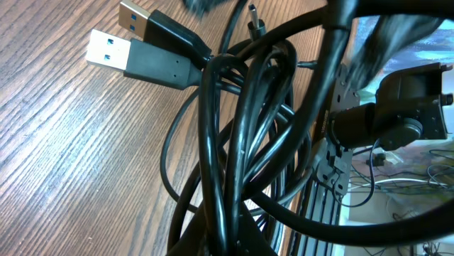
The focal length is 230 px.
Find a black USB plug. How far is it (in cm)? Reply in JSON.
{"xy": [147, 63], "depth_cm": 8.9}
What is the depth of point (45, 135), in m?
0.213
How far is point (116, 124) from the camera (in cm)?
24.5
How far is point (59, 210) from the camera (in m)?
0.206
